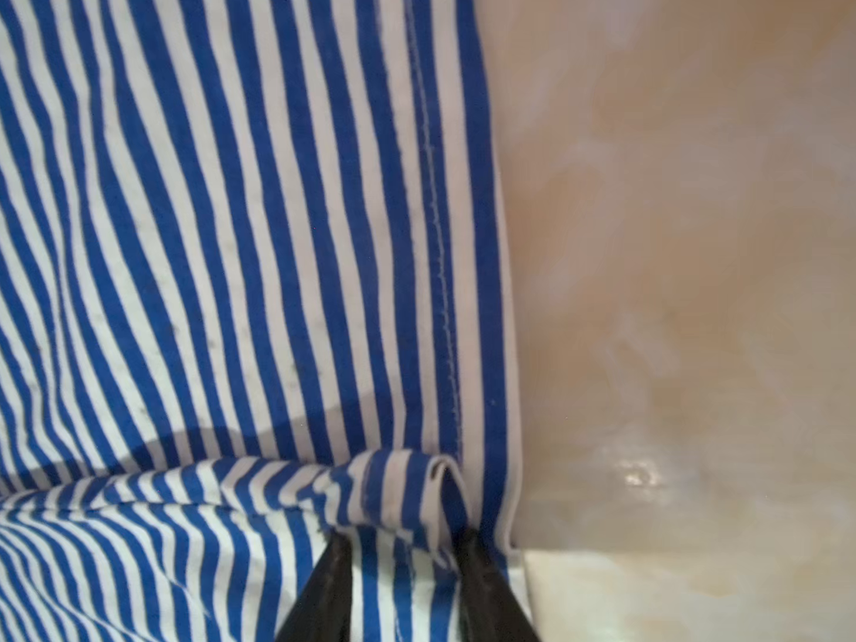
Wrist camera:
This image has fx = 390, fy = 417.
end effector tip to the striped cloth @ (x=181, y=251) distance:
3 inches
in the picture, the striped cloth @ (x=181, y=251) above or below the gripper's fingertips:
above
